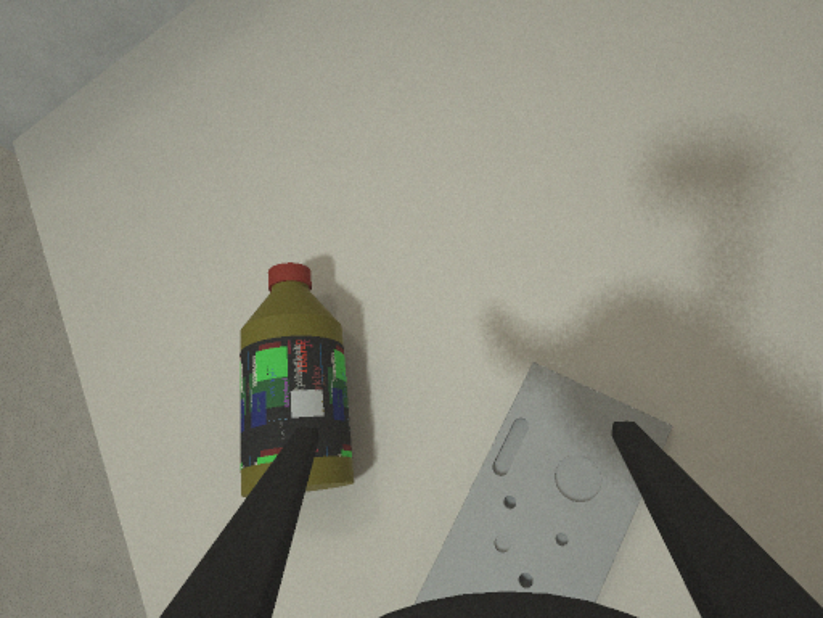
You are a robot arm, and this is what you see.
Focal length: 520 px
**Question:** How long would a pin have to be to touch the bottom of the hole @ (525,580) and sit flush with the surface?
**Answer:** 0.9 cm

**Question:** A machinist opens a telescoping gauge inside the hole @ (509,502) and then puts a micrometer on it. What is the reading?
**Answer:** 0.7 cm

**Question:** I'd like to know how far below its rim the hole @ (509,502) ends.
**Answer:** 0.7 cm

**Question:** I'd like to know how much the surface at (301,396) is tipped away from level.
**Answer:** 35°

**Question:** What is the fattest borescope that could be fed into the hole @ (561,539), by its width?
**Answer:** 0.7 cm

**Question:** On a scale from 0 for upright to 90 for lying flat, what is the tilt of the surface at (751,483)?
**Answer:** 90°

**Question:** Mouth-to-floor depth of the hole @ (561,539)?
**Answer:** 0.5 cm

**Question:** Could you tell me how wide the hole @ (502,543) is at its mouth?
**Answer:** 0.9 cm

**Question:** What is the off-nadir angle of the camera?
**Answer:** 25°

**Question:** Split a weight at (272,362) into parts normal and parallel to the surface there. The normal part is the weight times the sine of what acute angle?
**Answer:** 84°

